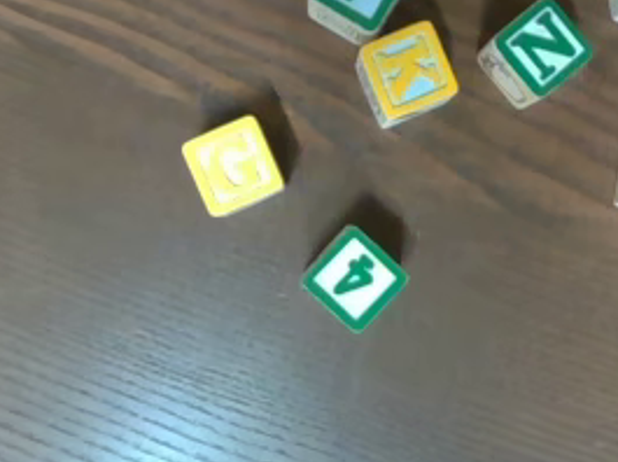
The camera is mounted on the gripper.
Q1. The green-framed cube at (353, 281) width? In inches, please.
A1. About 1.2 in

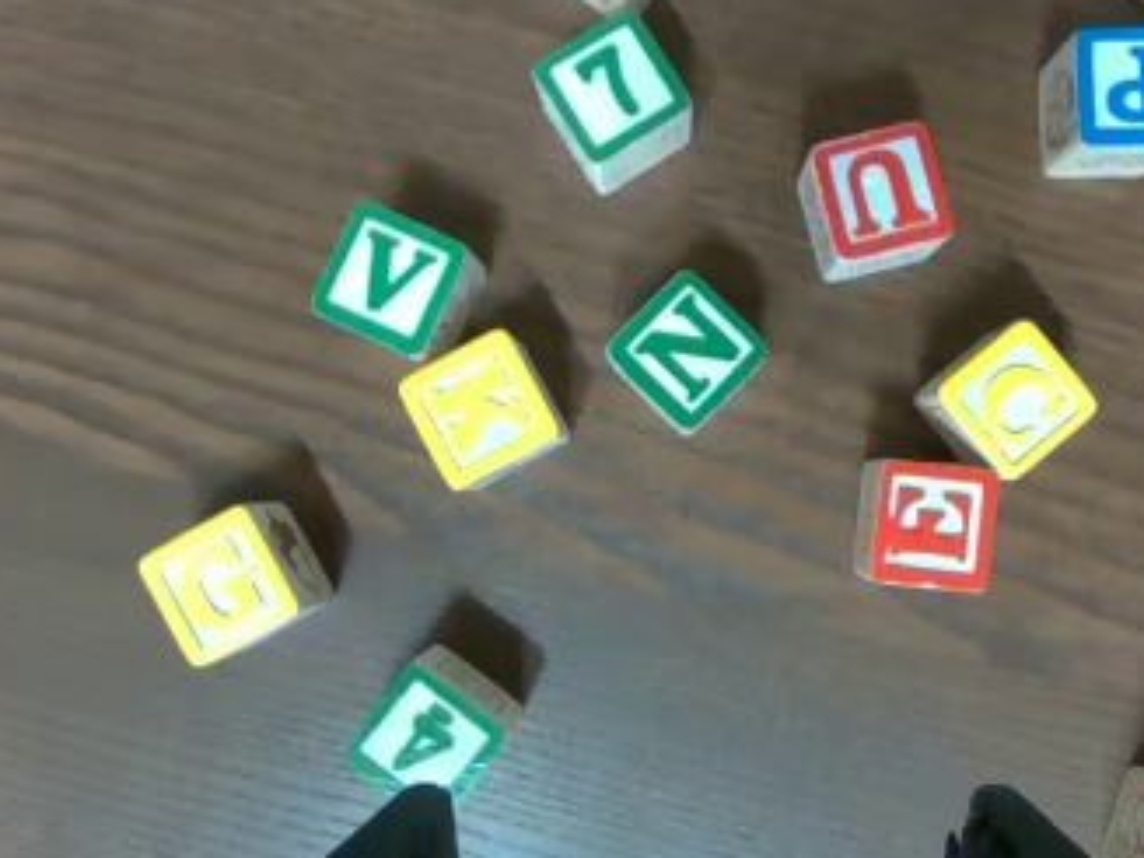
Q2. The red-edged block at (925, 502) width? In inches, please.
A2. About 1.3 in

